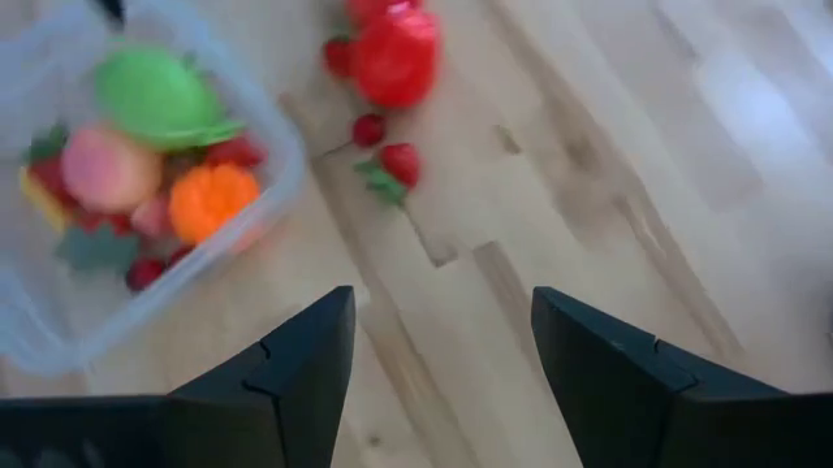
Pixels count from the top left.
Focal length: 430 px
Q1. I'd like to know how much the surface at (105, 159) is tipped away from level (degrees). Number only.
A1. 18

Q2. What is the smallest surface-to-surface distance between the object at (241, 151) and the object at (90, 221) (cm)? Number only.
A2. 6

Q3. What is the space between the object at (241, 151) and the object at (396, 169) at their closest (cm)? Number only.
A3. 6

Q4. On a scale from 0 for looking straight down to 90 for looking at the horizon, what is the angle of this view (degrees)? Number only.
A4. 11

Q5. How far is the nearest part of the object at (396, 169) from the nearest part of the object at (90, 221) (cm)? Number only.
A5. 14

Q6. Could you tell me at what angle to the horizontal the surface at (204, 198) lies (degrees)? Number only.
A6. 6

